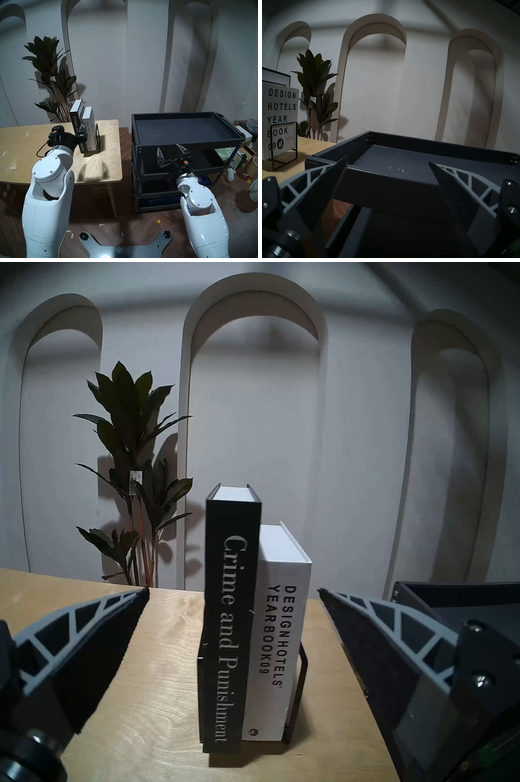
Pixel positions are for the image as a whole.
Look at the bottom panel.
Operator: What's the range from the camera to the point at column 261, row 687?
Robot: About 23.6 cm
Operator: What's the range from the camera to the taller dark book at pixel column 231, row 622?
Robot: About 19.9 cm
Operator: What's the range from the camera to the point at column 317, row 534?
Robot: About 149.3 cm
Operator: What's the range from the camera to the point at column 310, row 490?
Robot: About 160.6 cm
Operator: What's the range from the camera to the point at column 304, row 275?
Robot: About 120.3 cm
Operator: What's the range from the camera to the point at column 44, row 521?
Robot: About 161.7 cm
